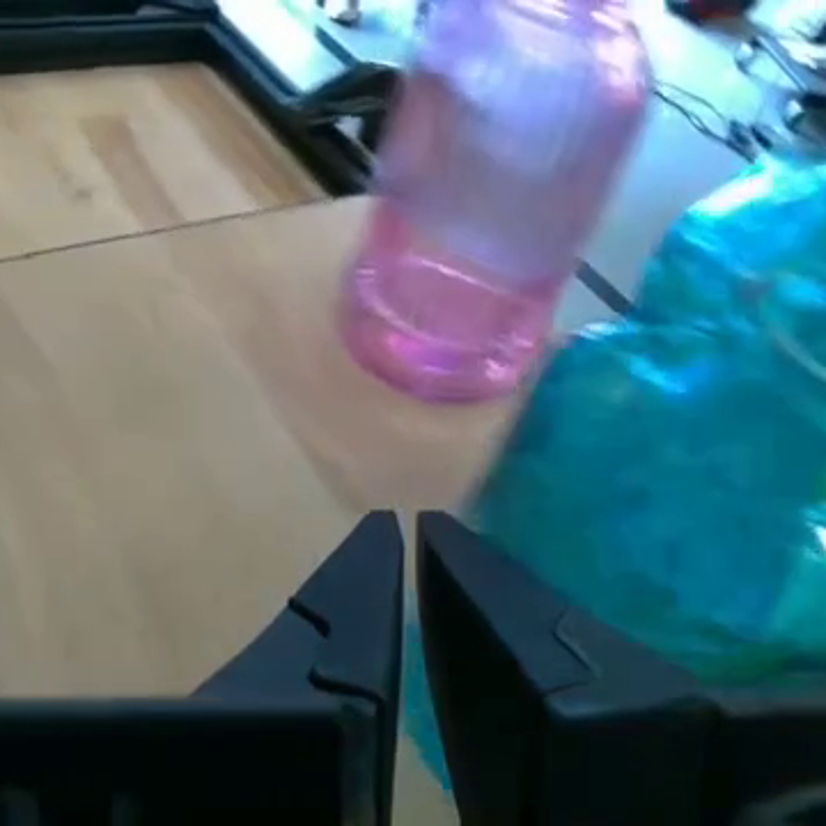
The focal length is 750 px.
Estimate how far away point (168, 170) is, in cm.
35.9
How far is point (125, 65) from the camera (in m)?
0.421
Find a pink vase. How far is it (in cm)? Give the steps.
Position in the image: (503, 207)
Edge pixels: (378, 155), (595, 222)
Apparent size = √((595 - 378)² + (222 - 155)²) = 227 px
Actual size ≈ 5.9 cm
Depth = focal length × actual size / apparent size = 750 × 5.9 / 227 = 19.5 cm
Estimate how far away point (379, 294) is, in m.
0.213
